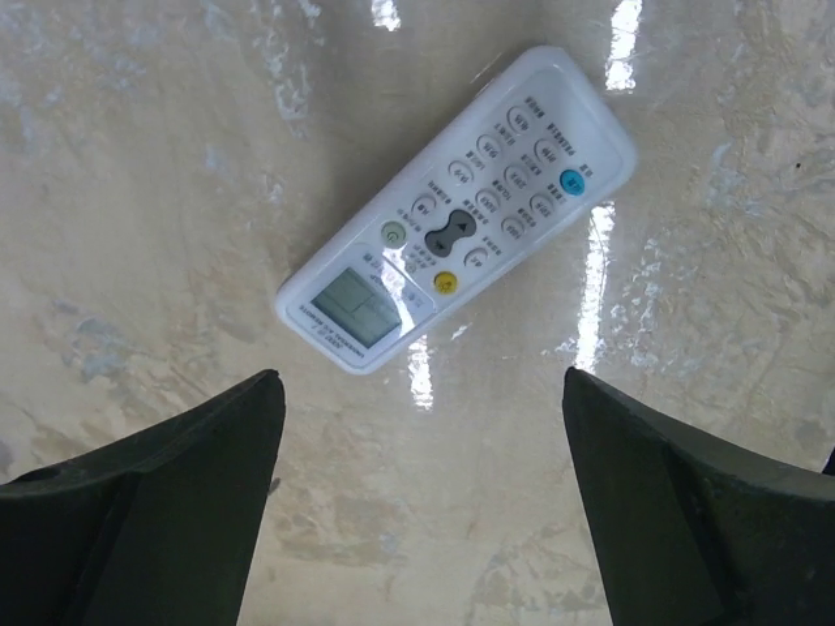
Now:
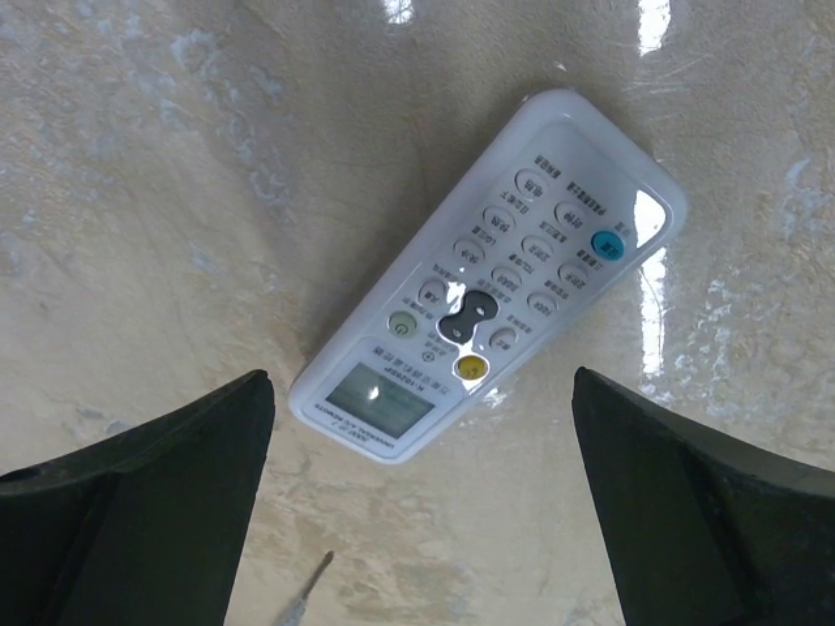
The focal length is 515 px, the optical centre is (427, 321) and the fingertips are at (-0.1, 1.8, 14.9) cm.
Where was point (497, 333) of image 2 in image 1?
[473, 251]
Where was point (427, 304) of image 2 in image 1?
[418, 216]
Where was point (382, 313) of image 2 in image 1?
[377, 221]
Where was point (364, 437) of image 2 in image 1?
[339, 344]
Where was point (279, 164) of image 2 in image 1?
[304, 82]
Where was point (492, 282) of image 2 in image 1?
[475, 203]
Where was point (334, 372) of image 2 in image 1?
[323, 274]
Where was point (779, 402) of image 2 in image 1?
[689, 358]
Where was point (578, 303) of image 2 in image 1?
[542, 232]
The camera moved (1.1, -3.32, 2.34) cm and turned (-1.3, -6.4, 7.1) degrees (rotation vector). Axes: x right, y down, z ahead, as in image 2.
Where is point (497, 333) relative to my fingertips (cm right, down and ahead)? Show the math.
In image 1: (473, 251)
Lens distortion: small
With the camera's turn undone = (473, 251) rotated by (1.3, 6.4, -7.1) degrees = (522, 229)
Parallax in y = 229 - 333 = -104 px
Pixels from centre = 229 - 321 = -92 px
Depth = (focal length * move down - pixels from centre * move ahead) / parallax = (515 * (-3.32) - (-92) * 2.34) / (-104) = (-1709.8 - (-215.28)) / (-104) = -1494.52 / (-104) = 14.4 cm
Right of the camera = (x - centre x) * depth / focal length = (497 - 427) * 14.4 / 515 = 2.0 cm
Down from the camera = (y - centre y) * depth / focal length = (333 - 321) * 14.4 / 515 = 0.3 cm
From the fingertips = (right, down, depth) - fingertips = (2.0, 0.3, 14.4) - (-0.1, 1.8, 14.9) = (2.1, -1.5, -0.5) cm
Would closing now pinch that exact spot? maybe
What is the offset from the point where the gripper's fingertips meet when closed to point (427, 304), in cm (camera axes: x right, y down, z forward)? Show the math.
In image 1: (418, 216)
Lens distortion: small
With the camera's turn undone = (418, 216) rotated by (1.3, 6.4, -7.1) degrees = (462, 202)
Parallax in y = 202 - 304 = -102 px
Pixels from centre = 202 - 321 = -119 px
Depth = (focal length * move down - pixels from centre * move ahead) / parallax = (515 * (-3.32) - (-119) * 2.34) / (-102) = (-1709.8 - (-278.46)) / (-102) = -1431.34 / (-102) = 14.0 cm
Right of the camera = (x - centre x) * depth / focal length = (427 - 427) * 14.0 / 515 = 0.0 cm
Down from the camera = (y - centre y) * depth / focal length = (304 - 321) * 14.0 / 515 = -0.5 cm
From the fingertips = (right, down, depth) - fingertips = (0.0, -0.5, 14.0) - (-0.1, 1.8, 14.9) = (0.1, -2.3, -0.9) cm
Would closing now pinch that exact spot? no
